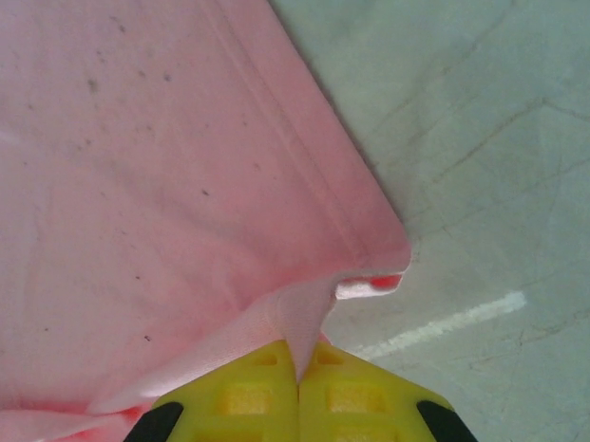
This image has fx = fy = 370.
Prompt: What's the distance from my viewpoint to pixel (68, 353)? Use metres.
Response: 0.271 m.

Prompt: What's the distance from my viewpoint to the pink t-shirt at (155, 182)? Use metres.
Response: 0.180 m.

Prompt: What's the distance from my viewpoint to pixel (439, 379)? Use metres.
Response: 0.152 m.

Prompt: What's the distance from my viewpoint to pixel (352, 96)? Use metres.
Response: 0.129 m.

